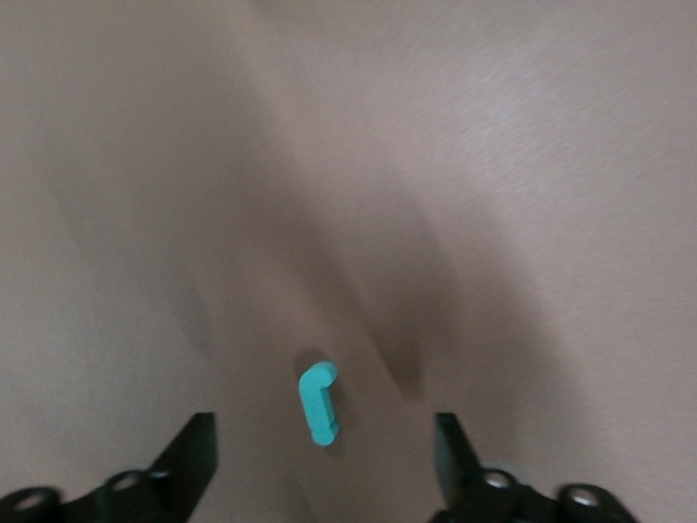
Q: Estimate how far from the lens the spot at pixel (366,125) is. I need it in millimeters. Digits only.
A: 159
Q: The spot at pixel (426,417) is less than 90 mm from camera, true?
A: Nope.
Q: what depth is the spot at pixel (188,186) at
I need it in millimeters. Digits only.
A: 179
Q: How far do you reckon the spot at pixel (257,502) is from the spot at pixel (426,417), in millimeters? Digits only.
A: 91
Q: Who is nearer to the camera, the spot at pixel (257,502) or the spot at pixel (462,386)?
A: spot at pixel (462,386)
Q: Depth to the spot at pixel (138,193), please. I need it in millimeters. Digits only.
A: 184
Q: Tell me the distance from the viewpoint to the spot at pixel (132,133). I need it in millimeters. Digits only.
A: 181
